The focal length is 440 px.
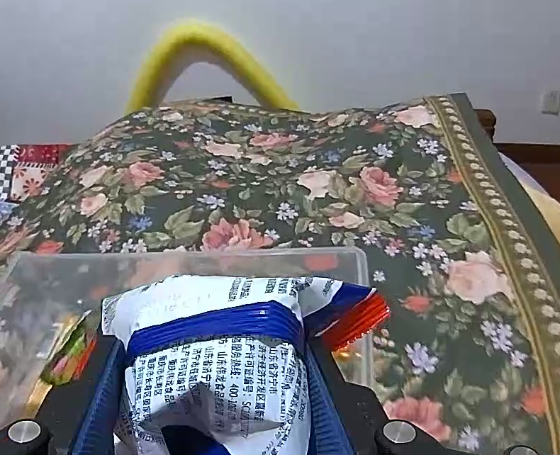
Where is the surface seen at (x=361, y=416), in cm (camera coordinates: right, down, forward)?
(1.8, 3.8, 8.3)

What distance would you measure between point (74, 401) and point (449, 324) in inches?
11.17

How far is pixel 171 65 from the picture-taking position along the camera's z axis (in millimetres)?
1332

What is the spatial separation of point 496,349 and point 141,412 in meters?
0.265

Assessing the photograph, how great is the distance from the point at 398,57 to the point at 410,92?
5.27 inches

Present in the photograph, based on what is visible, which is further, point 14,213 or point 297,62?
point 297,62

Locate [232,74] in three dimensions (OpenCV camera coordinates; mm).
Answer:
(-142, -498, 1365)

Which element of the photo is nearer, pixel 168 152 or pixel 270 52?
pixel 168 152

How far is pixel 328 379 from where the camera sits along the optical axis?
9.6 cm

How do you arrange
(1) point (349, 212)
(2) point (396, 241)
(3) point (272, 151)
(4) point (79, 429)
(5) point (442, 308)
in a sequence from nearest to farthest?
(4) point (79, 429)
(5) point (442, 308)
(2) point (396, 241)
(1) point (349, 212)
(3) point (272, 151)

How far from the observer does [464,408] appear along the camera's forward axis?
24.8 cm

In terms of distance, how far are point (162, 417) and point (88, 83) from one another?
60.06 inches

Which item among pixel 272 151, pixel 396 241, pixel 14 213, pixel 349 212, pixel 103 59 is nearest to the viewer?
pixel 396 241

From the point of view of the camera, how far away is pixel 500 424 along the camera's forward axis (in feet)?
0.764

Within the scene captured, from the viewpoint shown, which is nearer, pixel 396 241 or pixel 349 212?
pixel 396 241

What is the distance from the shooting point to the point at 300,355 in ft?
0.348

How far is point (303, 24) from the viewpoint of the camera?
1.265 meters

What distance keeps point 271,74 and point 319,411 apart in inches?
54.58

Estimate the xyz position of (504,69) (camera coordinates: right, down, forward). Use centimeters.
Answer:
(80.4, -54.5, 132.5)

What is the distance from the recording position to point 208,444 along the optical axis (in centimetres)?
9.8

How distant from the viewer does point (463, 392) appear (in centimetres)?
25.7

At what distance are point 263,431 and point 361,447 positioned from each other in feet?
0.101

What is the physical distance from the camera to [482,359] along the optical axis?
272 mm
